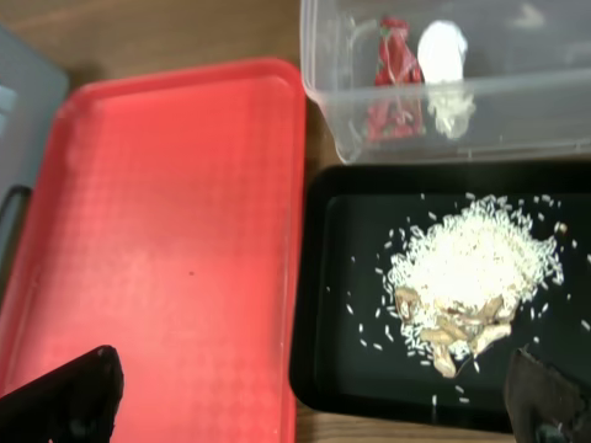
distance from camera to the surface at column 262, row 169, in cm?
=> Its depth is about 38.8 cm.
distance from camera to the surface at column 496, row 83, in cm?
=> Its depth is about 24.6 cm.
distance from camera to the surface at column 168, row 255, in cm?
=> Its depth is about 38.4 cm.
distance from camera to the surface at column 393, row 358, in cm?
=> Its depth is about 30.3 cm.
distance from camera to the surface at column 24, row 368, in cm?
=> Its depth is about 38.4 cm.
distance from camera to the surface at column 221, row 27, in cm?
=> Its depth is about 47.1 cm.
